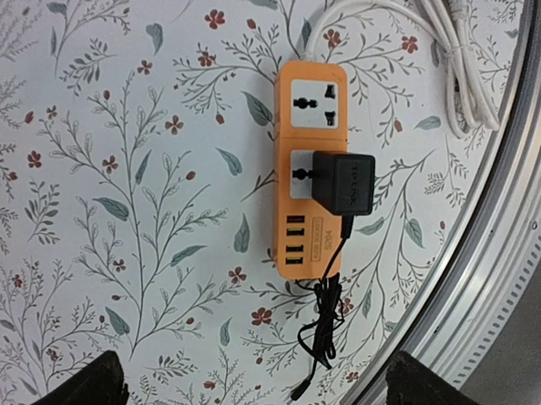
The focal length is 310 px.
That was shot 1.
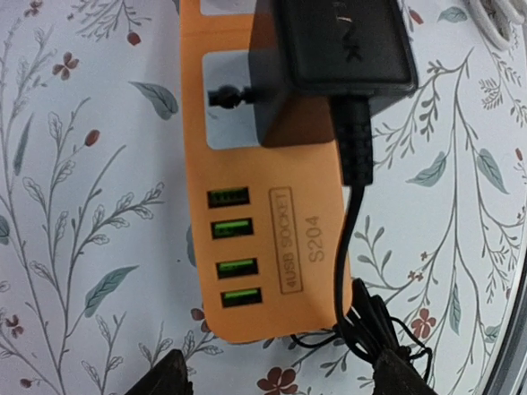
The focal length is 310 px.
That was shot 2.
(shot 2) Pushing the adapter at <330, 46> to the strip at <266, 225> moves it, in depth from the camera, farther
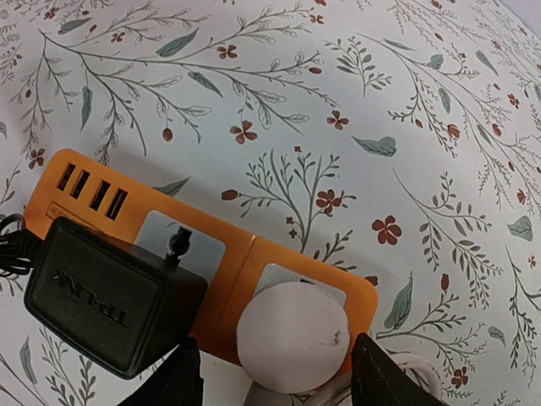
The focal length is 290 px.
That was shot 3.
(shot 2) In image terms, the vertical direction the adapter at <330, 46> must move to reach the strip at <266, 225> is down.
